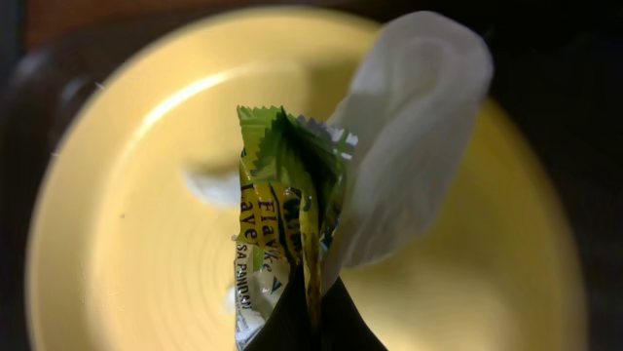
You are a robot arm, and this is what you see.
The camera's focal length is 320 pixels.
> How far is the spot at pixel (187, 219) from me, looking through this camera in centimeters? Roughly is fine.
Depth: 14 centimetres.
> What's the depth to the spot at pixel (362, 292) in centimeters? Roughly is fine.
That's 12 centimetres.
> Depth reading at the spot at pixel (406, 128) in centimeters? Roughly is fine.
The depth is 11 centimetres.
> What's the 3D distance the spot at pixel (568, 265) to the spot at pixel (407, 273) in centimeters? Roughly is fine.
Close to 5 centimetres.
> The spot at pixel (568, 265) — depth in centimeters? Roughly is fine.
Maybe 11 centimetres.
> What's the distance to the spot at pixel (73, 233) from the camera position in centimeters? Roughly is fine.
The spot at pixel (73, 233) sits about 13 centimetres away.
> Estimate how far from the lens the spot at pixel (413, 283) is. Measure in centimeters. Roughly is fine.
Depth: 12 centimetres.
